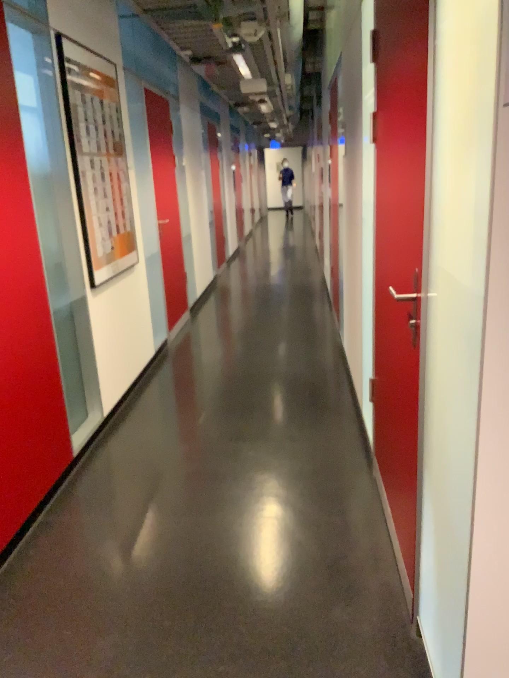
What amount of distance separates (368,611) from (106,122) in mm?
2978

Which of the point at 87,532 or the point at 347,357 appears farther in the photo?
the point at 347,357

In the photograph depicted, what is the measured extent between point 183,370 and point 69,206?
67.0 inches

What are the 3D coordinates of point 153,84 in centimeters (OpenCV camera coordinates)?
(-86, -213, 491)

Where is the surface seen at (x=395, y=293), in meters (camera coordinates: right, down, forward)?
(0.52, -0.14, 2.11)

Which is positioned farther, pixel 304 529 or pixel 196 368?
pixel 196 368

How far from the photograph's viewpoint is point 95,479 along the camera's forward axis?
9.25 ft

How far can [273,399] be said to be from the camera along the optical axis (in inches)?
146

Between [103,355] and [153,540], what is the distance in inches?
52.2

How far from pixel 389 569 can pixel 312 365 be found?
7.50 ft

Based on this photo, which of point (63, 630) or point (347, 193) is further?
point (347, 193)

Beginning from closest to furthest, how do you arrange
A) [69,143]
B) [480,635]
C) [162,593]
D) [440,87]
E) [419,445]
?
1. [480,635]
2. [440,87]
3. [419,445]
4. [162,593]
5. [69,143]

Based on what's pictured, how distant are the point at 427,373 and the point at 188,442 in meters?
1.91

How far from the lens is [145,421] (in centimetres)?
346

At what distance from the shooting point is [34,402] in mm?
2449

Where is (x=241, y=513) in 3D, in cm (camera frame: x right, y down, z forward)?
(-5, 79, 246)

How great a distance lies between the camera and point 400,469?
2217 millimetres

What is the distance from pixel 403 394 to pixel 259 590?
0.87 meters

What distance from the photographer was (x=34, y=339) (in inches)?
96.3

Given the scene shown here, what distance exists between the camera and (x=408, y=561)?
6.90 ft

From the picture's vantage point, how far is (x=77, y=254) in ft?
9.96

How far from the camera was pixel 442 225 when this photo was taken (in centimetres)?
128

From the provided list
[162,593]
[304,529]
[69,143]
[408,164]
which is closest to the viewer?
[408,164]
